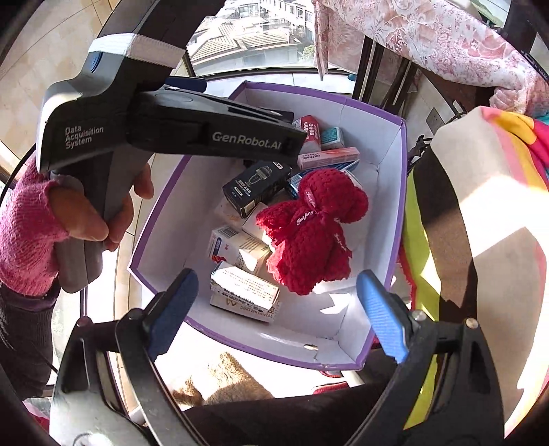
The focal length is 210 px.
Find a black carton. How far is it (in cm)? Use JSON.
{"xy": [261, 180], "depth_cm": 24.5}
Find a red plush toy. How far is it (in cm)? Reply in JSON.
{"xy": [304, 228], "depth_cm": 19.2}
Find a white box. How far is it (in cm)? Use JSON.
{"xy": [330, 319], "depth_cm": 23.6}
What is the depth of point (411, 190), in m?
0.155
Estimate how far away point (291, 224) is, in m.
0.200
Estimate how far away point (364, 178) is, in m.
0.305
